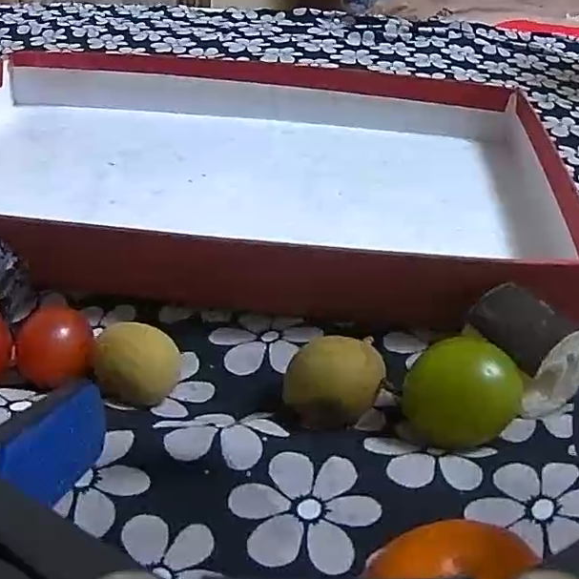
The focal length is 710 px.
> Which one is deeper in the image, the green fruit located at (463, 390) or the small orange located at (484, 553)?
the green fruit
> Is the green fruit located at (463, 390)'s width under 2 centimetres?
no
